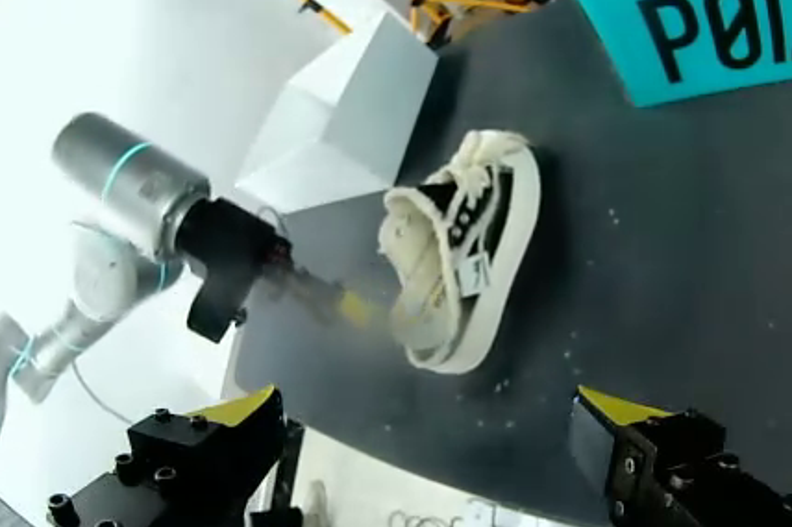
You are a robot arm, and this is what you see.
If the white box at (345, 119) marks the destination, how far should the cream low-top shoe at (467, 239) travel left/right, up/down and forward/back as the camera sees it? I need it in millimetres.
left by 152, up by 181 and forward by 177

With the gripper camera view in mind, would the cream low-top shoe be wider than 300 millimetres? True or false?
false

